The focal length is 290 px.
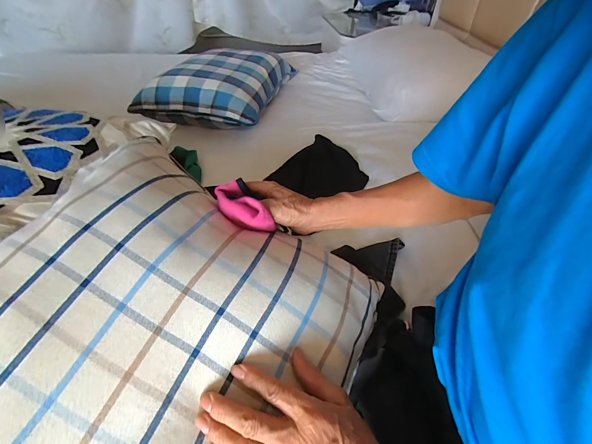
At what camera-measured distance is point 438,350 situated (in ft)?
0.94

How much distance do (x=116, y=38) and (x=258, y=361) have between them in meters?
1.66

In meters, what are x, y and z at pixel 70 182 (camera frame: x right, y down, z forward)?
(-0.336, -0.058, 0.439)

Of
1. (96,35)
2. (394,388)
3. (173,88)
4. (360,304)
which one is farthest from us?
(96,35)

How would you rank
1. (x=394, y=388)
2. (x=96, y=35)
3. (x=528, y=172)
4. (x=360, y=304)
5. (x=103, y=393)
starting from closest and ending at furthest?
(x=528, y=172) < (x=103, y=393) < (x=394, y=388) < (x=360, y=304) < (x=96, y=35)

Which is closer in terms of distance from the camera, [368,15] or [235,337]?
[235,337]

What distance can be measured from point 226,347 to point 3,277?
0.687 ft

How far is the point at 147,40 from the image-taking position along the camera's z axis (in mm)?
1429

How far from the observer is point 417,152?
1.092 feet

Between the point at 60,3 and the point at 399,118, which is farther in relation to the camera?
the point at 60,3

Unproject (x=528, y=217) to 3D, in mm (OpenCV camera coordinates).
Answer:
(149, -3, 188)

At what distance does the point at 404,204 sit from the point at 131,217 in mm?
326

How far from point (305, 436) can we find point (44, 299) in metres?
0.25

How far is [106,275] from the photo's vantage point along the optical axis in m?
0.28

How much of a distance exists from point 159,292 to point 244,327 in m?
0.09

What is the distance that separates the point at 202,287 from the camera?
30.0 cm

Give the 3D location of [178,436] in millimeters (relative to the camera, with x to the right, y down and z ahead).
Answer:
(-99, 181, 249)

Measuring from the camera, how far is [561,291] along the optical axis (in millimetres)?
161

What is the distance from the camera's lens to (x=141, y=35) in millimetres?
1392

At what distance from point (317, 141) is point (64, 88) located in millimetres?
904

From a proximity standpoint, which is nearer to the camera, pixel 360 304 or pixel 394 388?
pixel 394 388

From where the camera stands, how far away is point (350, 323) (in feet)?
1.16

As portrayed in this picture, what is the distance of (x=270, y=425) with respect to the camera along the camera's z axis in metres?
0.24
